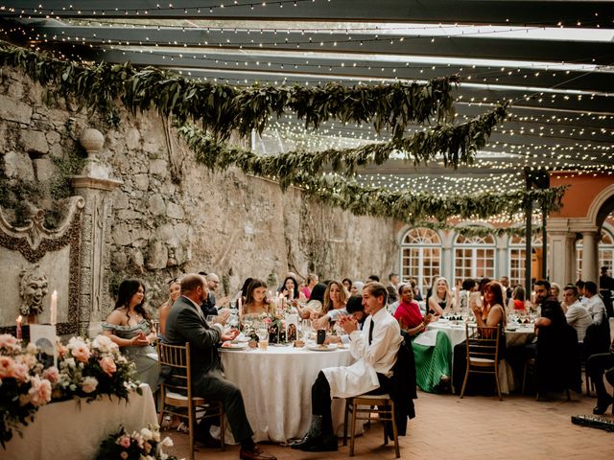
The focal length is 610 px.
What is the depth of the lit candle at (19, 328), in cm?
285.4
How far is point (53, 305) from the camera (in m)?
2.803
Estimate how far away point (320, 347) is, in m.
5.090
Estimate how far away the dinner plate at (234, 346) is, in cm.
503.9
